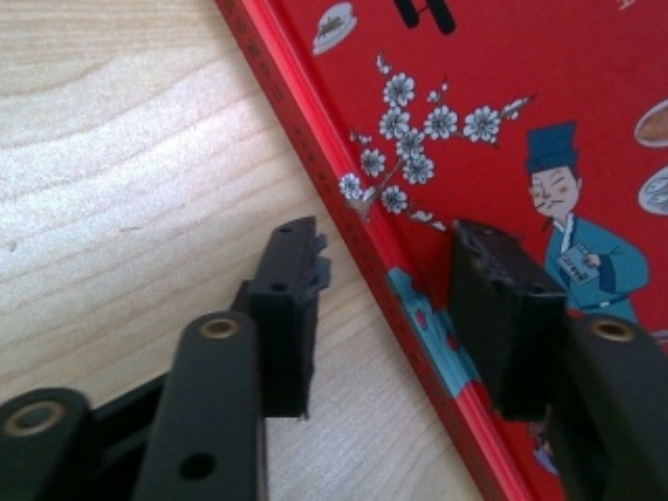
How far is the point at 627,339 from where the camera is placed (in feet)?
0.21

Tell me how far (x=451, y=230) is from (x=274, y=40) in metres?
0.06

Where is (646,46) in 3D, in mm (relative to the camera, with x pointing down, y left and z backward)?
(-33, -51, -72)

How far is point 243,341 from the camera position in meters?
0.06

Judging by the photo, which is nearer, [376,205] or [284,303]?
[284,303]

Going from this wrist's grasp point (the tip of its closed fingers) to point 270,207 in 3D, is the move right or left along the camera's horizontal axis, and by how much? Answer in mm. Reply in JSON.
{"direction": "left", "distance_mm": 27}

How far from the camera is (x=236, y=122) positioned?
11.0cm

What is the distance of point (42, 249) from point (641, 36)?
0.364 ft

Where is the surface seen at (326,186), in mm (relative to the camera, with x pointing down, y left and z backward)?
(-14, 2, -101)

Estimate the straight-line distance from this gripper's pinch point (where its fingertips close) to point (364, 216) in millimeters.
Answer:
17

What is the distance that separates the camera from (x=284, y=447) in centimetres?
10.2

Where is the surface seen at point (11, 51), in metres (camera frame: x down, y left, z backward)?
(-0.039, 0.063, -0.088)

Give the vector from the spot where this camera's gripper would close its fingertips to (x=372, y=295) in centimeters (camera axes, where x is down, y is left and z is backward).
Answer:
(1.0, 0.1, -0.6)

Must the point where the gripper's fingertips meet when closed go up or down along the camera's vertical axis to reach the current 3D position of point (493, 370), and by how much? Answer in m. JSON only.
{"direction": "down", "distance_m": 0.019}

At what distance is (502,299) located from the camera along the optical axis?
0.07m

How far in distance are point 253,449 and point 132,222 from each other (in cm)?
6.2

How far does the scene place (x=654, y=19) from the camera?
0.237ft

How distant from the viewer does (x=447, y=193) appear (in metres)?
0.10

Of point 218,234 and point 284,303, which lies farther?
point 218,234

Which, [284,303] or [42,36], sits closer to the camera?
[284,303]

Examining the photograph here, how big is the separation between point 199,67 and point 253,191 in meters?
0.03

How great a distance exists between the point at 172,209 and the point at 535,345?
76 mm

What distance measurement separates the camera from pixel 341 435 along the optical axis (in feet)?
0.36

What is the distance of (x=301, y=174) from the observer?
11.2 centimetres

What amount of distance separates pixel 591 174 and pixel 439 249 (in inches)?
1.29
